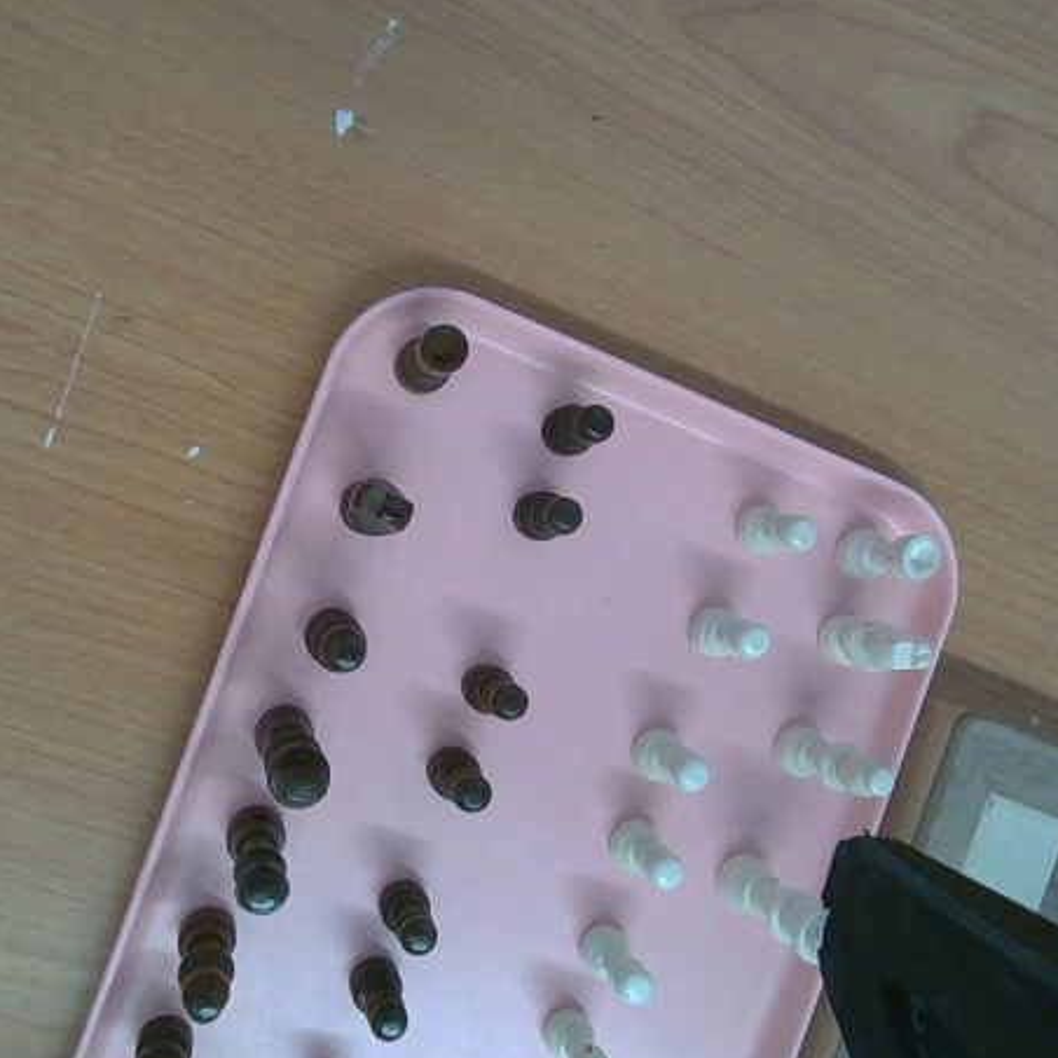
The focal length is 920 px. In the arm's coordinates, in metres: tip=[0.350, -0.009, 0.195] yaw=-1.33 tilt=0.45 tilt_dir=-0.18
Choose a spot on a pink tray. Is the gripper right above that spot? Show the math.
Pink tray: at (584, 616)
Where the gripper would land: (285, 666)
Error right in the image ≈ 0.094 m
Error up in the image ≈ 0.013 m
Image right, in the arm's axes = (cos(yaw), sin(yaw)) = (cos(-1.33), sin(-1.33)) = (0.238, -0.971)
Image up, in the arm's axes = (-sin(yaw), cos(yaw)) = (0.971, 0.238)
Move = error right × image right + error up × image up = 0.094 × (0.238, -0.971) + 0.013 × (0.971, 0.238) = (0.035, -0.088) m
Goal = tip + move = (0.350, -0.009) + (0.035, -0.088) = (0.385, -0.097) m
Distance to move = √(0.035² + (-0.088)²) = 0.095 m
Lined up (within 0.02 m)? 0.095 ≥ 0.02, so no
